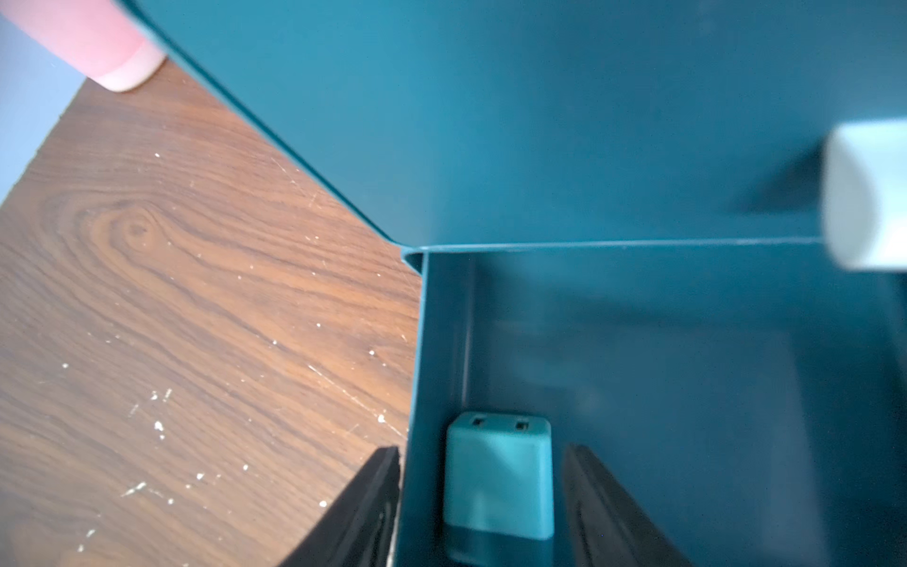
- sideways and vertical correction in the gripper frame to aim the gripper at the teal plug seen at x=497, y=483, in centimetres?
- 0.7cm right, then 2.5cm down
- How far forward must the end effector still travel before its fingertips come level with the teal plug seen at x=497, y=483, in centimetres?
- 1.2cm
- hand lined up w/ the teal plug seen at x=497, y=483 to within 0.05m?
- yes
